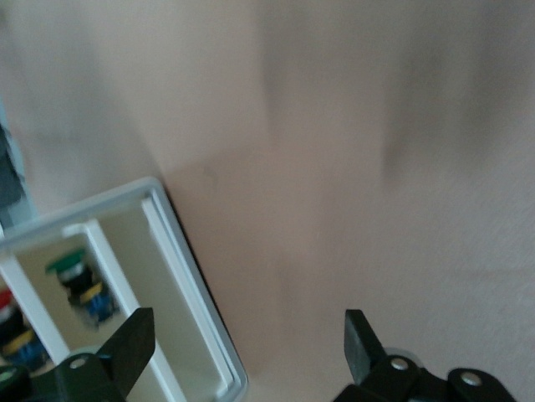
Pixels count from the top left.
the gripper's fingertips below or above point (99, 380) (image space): above
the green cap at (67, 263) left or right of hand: left
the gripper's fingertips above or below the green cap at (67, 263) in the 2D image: below
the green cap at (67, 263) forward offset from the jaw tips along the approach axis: 6 in
